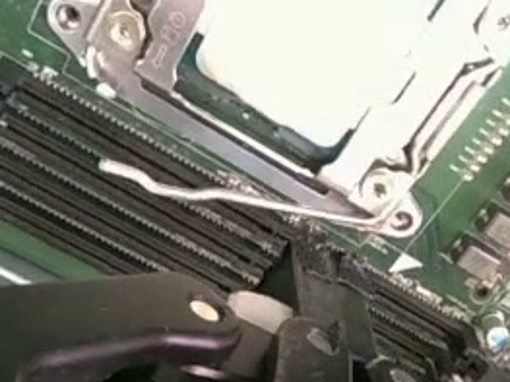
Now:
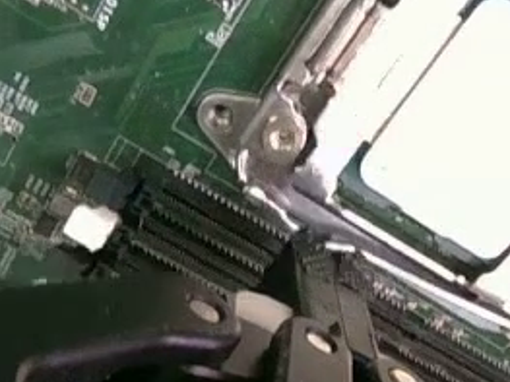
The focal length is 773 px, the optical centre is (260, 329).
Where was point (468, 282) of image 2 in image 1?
[313, 174]
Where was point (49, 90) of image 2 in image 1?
out of view
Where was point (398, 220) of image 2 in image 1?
[240, 112]
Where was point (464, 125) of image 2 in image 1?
[286, 15]
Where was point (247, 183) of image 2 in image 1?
[97, 80]
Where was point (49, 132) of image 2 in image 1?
out of view
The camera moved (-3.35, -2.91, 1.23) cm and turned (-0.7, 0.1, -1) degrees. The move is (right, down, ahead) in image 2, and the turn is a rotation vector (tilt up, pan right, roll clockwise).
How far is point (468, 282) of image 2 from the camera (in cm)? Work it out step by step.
Same point in image 1: (313, 174)
Lens distortion: small
Without the rotation = (313, 174) rotated by (0.7, -0.1, 1) degrees = (315, 165)
Parallax in x = 315 - 468 = -153 px
Pixels from centre = 315 - 260 = 55 px
Depth = (focal length * move right - pixels from centre * move ahead) / parallax = (773 * (-3.35) - 55 * 1.23) / (-153) = (-2589.55 - 67.65) / (-153) = -2657.2 / (-153) = 17.4 cm
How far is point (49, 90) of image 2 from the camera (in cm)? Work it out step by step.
Same point in image 1: out of view, so can't triangulate
Estimated depth ≈ 15.7 cm
